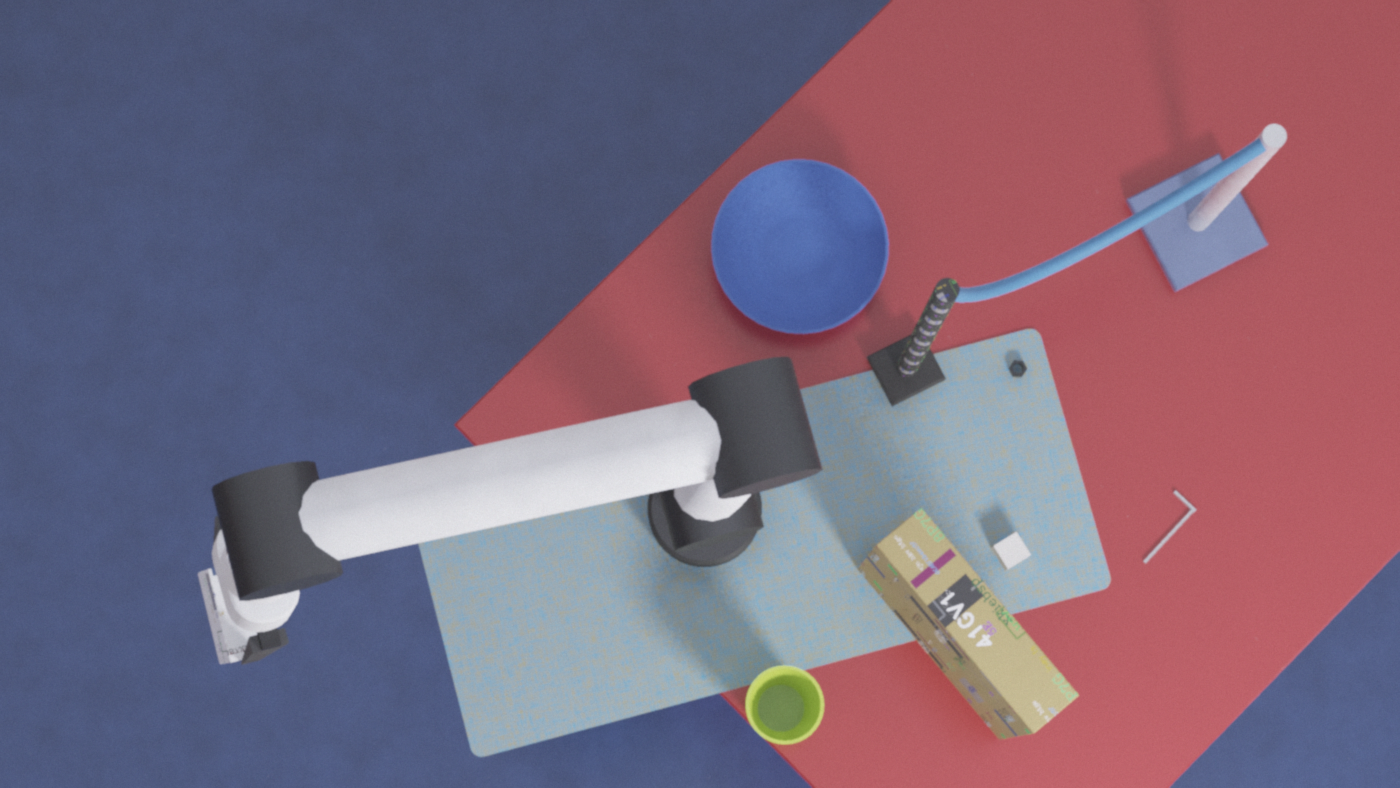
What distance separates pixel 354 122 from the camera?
3706mm

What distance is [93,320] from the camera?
3.666 meters

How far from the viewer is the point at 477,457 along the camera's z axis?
225.3cm

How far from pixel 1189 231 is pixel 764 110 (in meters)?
0.981

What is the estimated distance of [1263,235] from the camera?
9.344 ft

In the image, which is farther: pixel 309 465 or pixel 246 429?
pixel 246 429

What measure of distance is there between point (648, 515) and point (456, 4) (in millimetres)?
1172

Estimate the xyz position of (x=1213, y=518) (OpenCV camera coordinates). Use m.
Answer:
(0.516, 0.125, 2.822)

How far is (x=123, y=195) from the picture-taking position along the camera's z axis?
3690 mm

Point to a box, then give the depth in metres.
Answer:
(965,629), 2.527 metres

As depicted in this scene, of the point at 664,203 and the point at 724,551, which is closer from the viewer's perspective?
the point at 724,551

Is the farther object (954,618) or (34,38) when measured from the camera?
(34,38)

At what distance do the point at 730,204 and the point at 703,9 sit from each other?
962mm

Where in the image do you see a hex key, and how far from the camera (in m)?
[1174, 528], 2.816 m

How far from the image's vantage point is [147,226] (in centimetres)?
368.4

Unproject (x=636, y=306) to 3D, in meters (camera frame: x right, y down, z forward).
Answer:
(-0.064, -0.089, 2.849)

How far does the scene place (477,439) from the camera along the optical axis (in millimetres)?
2828

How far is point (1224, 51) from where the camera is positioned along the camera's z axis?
289.1 cm

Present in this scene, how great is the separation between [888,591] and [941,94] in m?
0.531
